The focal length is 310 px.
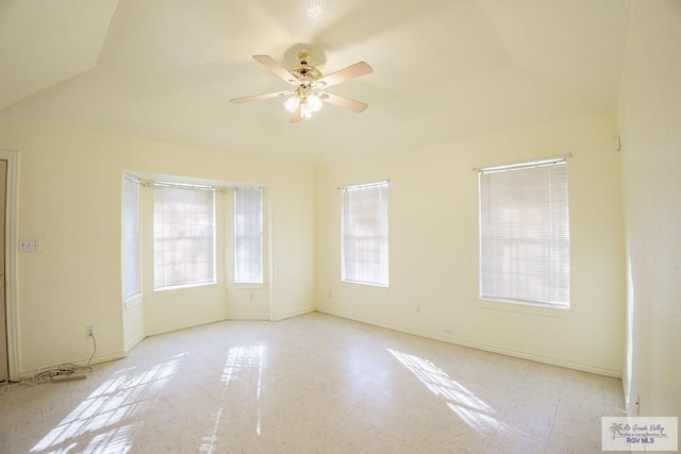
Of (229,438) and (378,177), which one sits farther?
(378,177)

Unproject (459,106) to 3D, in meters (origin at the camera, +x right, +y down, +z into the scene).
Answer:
(1.29, -1.30, 3.34)

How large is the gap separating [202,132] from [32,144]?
1636mm

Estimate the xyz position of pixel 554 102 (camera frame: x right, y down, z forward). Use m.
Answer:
(2.08, -1.21, 2.98)

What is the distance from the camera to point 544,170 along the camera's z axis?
334 cm

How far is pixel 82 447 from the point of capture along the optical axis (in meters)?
2.10

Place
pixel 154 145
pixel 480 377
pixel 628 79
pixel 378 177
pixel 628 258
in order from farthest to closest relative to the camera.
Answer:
pixel 378 177
pixel 154 145
pixel 480 377
pixel 628 258
pixel 628 79

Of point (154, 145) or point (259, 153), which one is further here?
point (259, 153)

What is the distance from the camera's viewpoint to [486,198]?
12.3 ft

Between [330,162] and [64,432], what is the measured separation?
4.43 meters

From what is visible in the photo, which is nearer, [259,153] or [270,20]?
[270,20]

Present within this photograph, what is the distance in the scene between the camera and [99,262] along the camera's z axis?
3516mm

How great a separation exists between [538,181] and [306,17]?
2.88 metres

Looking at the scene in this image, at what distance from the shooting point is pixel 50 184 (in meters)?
3.22

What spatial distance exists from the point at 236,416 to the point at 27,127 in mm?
3508

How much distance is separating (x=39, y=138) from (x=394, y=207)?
419 centimetres

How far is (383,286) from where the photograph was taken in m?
4.75

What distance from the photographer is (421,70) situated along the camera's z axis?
2787mm

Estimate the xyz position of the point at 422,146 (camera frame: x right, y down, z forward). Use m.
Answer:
(1.13, -1.11, 4.23)

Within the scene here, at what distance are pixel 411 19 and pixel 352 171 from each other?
3016 millimetres

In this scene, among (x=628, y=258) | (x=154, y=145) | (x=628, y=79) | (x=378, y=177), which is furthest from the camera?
(x=378, y=177)

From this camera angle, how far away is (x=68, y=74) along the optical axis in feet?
8.29

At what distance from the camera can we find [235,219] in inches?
205
